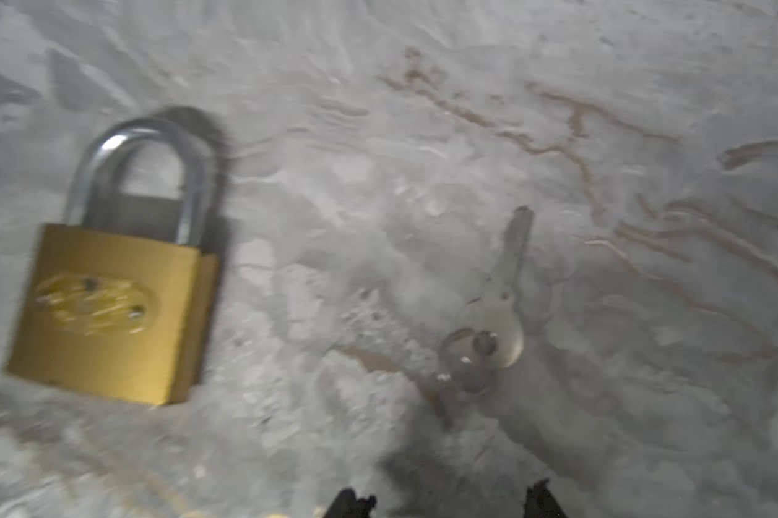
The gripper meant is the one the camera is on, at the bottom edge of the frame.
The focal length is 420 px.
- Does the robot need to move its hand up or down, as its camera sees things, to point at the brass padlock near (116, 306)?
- Up
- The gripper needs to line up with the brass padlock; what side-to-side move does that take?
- 8.3 centimeters left
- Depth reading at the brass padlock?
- 10.7 centimeters
